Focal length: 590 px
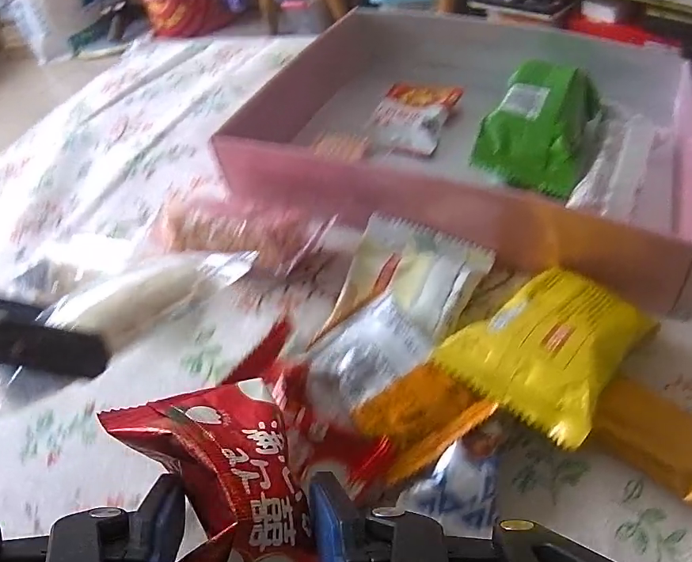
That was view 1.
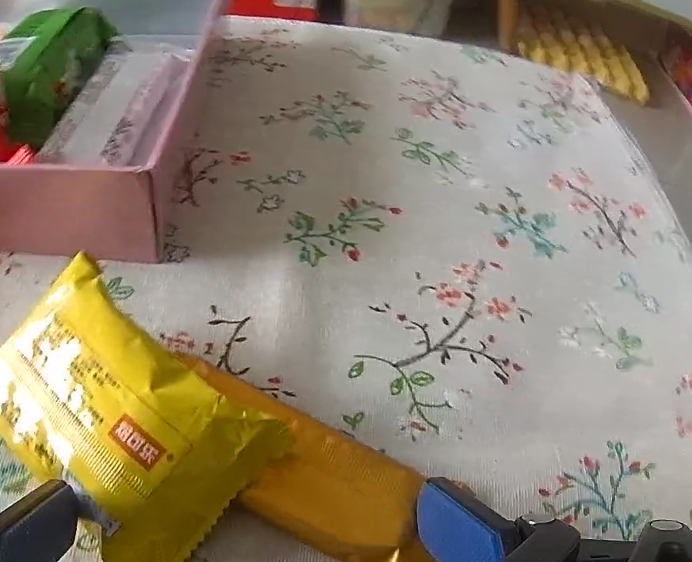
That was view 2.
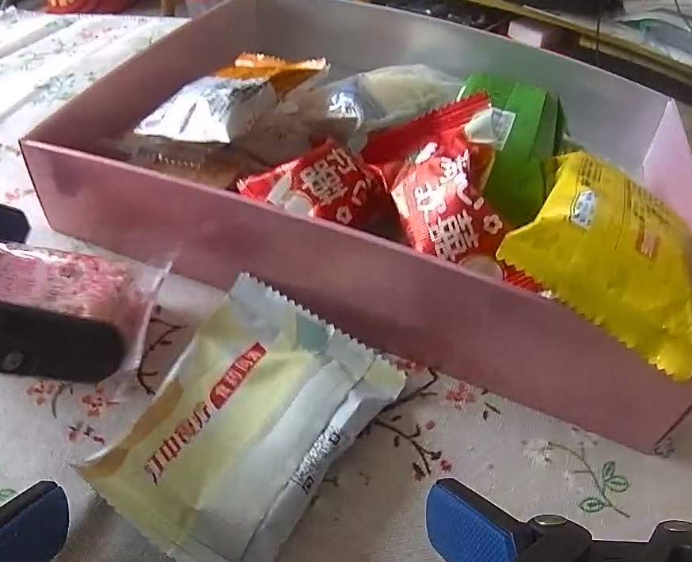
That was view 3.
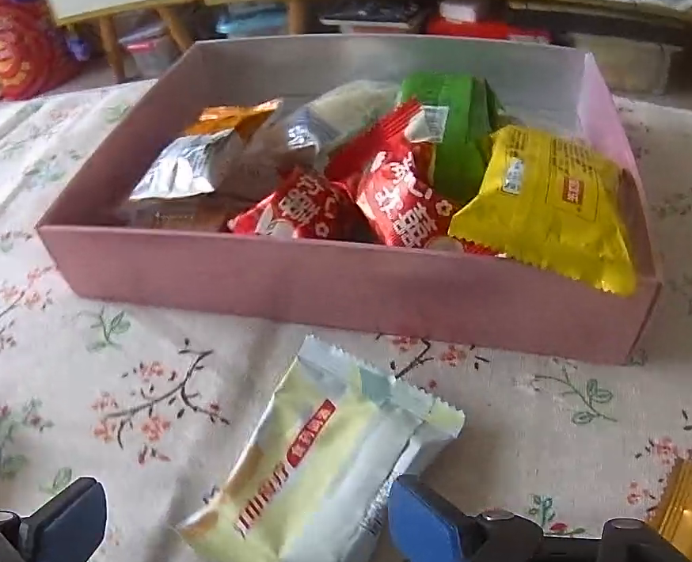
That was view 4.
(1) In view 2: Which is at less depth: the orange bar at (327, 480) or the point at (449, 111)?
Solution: The orange bar at (327, 480).
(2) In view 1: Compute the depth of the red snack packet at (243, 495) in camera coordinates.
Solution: 112 mm.
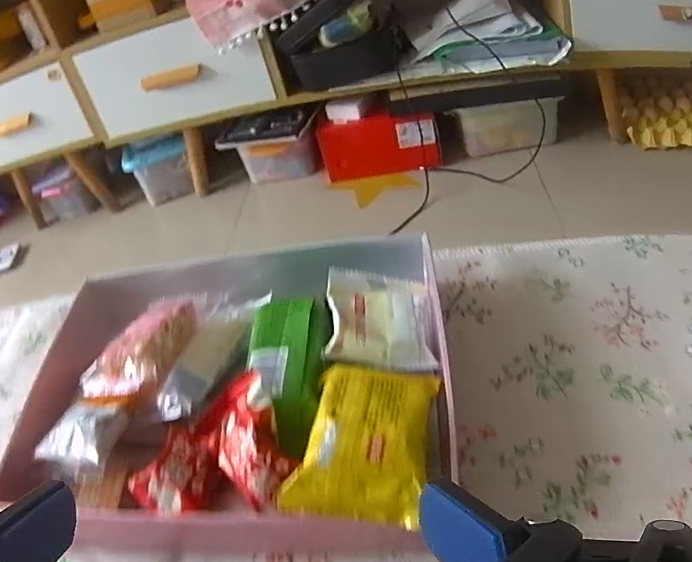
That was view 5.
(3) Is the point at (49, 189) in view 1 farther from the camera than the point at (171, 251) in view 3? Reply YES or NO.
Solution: YES.
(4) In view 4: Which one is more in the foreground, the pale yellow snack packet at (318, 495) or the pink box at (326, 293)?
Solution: The pale yellow snack packet.
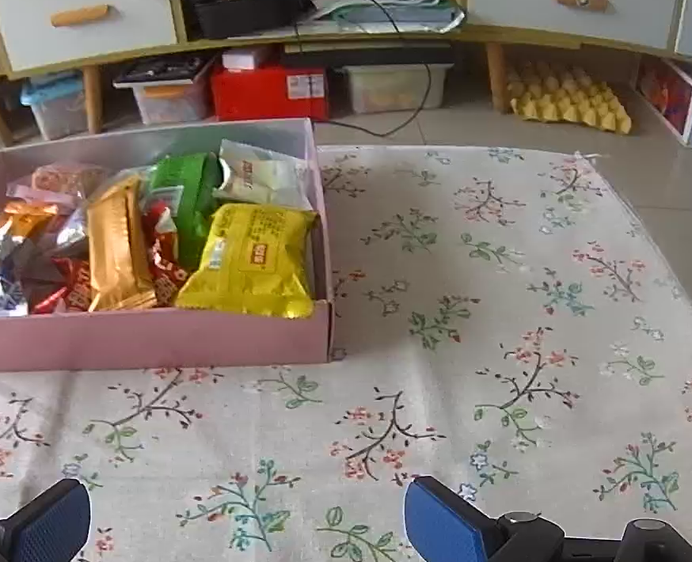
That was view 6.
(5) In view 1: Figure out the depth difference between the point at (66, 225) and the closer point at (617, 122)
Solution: 55 mm.
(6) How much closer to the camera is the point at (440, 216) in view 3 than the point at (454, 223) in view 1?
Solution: 89 mm.
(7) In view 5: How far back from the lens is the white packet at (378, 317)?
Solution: 328 mm.
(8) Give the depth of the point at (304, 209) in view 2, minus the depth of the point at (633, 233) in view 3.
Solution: 84 mm.
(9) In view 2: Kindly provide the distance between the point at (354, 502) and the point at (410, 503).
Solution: 16 mm.
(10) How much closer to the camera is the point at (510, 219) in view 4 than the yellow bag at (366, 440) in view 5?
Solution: 58 mm.
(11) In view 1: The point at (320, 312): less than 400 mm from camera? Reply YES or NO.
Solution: YES.
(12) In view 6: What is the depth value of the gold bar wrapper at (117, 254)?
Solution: 303 mm.
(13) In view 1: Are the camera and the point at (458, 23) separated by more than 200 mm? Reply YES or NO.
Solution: YES.
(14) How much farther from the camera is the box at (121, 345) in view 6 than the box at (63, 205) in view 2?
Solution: 102 mm.
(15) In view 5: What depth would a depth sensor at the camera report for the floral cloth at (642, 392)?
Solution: 305 mm.
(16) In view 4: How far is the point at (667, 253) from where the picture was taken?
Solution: 252 mm.
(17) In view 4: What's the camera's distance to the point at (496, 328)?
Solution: 214 mm.
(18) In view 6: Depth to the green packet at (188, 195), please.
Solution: 345 mm.
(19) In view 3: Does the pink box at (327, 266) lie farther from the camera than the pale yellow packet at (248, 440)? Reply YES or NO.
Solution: YES.
